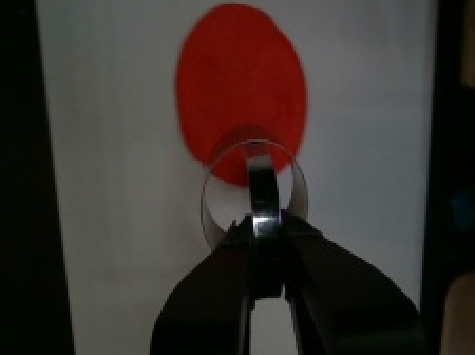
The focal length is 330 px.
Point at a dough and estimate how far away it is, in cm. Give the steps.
Location: (243, 83)
Edges: (175, 80), (306, 91)
Size in pixels = sqrt((306 - 175)^2 + (91 - 80)^2) = 131 px
True size ≈ 9.0 cm
Distance from the camera = focal length * true size / size in pixels = 330 * 9.0 / 131 = 22.7 cm
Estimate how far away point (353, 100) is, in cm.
23.8
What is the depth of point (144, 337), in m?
0.251
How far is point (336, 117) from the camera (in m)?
0.239
